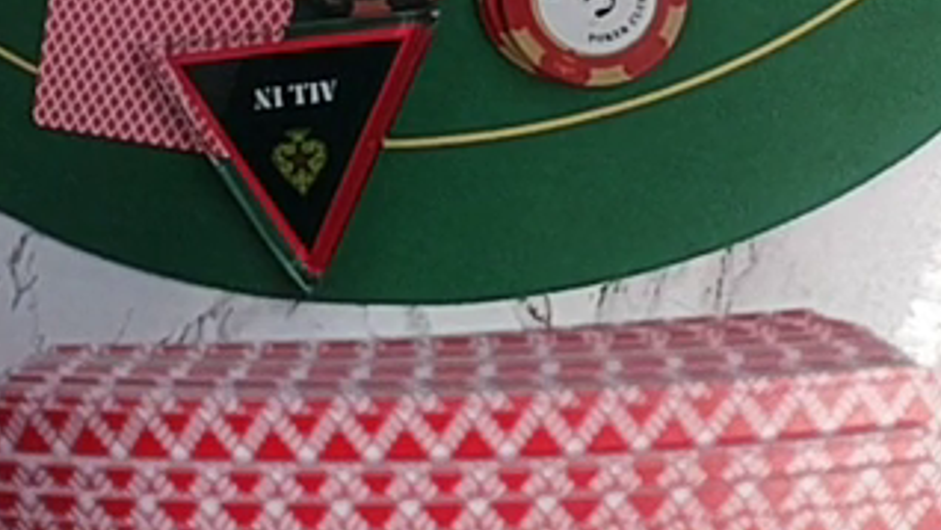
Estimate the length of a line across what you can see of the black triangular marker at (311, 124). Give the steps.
Actual span ≈ 5.1 cm
Endpoints: (298, 38), (333, 263)
Span in pixels = √((333 - 298)² + (263 - 38)²) = 228 px
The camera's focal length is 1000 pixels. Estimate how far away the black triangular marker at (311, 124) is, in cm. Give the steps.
Distance from the camera = focal length · actual span / span in pixels = 1000 · 5.1 / 228 = 22.4 cm
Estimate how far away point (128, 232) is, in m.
0.231
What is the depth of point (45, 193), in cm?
23.3
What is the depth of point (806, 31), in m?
0.217
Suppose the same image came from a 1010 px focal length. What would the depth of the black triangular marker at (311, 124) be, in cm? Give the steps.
Distance from the camera = focal length · actual span / span in pixels = 1010 · 5.1 / 228 = 22.6 cm
